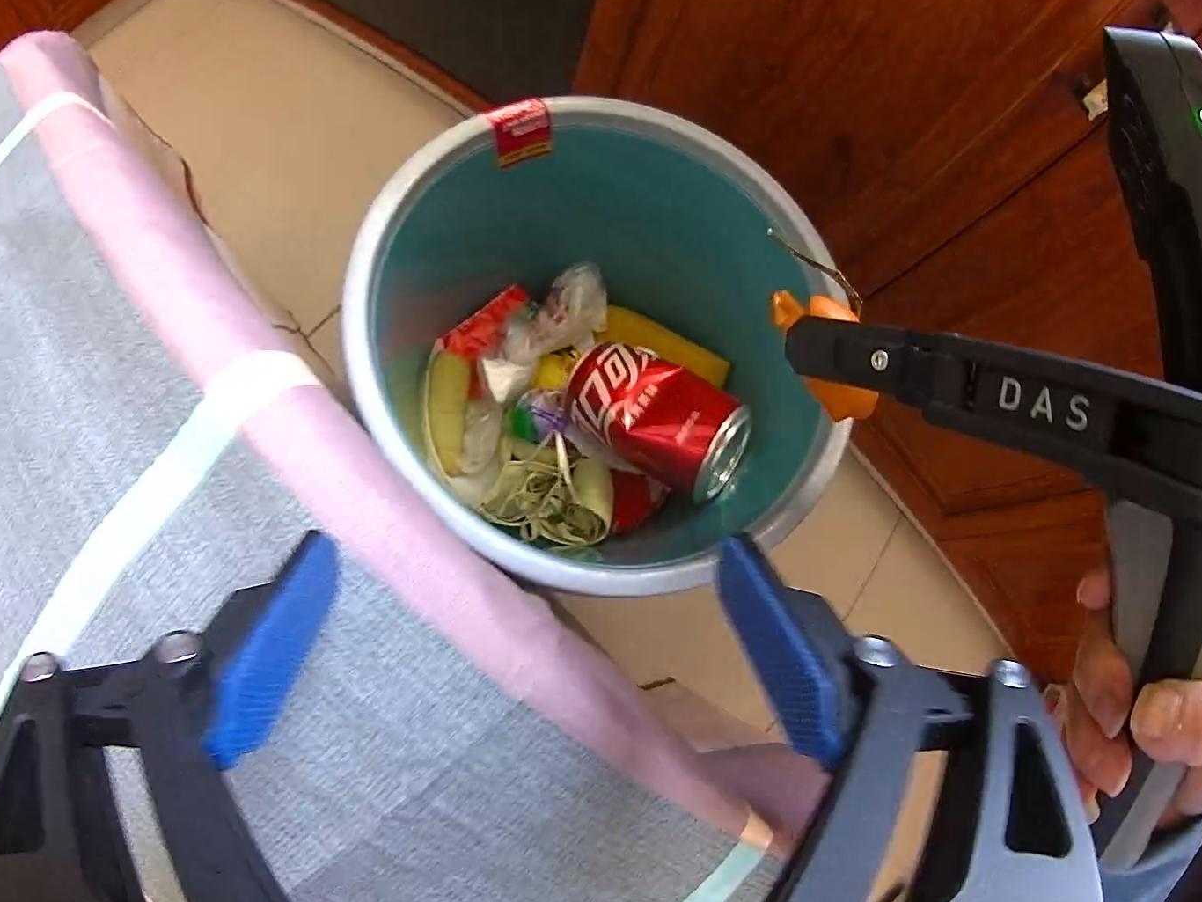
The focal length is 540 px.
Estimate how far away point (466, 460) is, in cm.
35.3
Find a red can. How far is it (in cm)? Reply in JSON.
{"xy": [659, 416], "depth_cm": 26.6}
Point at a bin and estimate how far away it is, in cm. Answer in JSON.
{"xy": [611, 575], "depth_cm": 18.7}
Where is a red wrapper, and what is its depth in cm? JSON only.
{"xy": [487, 328], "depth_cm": 38.5}
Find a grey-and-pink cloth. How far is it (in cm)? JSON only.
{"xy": [127, 390], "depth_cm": 13.2}
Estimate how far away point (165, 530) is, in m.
0.12
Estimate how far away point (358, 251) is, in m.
0.21
